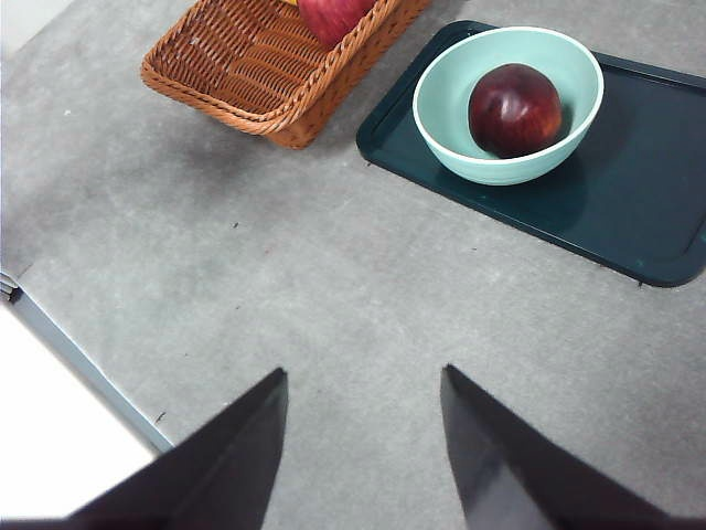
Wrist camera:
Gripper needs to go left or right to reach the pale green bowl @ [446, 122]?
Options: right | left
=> right
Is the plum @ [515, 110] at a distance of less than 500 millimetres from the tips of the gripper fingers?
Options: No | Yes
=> Yes
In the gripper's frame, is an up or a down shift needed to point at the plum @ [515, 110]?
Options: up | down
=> up
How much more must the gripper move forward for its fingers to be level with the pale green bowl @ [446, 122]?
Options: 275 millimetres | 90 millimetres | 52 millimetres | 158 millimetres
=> 275 millimetres
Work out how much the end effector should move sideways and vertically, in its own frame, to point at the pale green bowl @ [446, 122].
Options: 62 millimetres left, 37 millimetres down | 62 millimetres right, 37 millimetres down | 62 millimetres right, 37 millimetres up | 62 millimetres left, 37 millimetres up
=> 62 millimetres right, 37 millimetres up
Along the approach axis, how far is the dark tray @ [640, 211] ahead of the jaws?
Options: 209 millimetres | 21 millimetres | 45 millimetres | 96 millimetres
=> 209 millimetres
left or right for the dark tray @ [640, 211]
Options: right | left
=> right
